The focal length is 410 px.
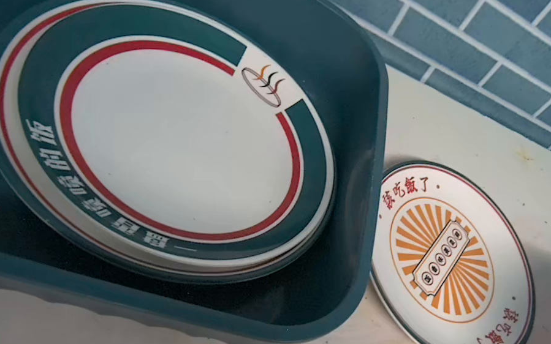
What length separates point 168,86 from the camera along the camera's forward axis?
1.019ft

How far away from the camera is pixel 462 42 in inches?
18.04

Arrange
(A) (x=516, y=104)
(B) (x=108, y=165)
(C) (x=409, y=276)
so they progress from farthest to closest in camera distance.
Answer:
(A) (x=516, y=104)
(C) (x=409, y=276)
(B) (x=108, y=165)

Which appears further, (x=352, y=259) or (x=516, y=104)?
(x=516, y=104)

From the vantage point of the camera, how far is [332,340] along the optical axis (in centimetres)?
26.6

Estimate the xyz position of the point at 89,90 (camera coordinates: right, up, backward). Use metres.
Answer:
(-0.102, 0.039, -0.288)

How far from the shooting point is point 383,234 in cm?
32.2

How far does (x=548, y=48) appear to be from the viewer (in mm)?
439

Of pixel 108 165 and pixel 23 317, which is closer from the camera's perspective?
pixel 23 317

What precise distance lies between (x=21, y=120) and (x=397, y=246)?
24.4 centimetres

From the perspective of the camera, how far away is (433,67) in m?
0.486

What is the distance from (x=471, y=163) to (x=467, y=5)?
145 mm

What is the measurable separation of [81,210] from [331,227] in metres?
0.139

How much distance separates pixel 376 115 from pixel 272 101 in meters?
0.083

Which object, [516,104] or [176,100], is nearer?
[176,100]

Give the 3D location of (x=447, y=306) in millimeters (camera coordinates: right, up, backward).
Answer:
(139, -100, -304)

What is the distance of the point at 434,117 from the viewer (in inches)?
17.30

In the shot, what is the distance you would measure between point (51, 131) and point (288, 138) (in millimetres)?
140

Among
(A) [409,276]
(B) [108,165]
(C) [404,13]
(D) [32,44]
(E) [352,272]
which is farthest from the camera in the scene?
(C) [404,13]

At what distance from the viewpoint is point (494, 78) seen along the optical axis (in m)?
0.479

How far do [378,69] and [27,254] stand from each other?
0.241 metres

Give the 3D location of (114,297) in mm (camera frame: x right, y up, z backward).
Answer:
(-61, -47, -175)

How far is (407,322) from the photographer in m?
0.275
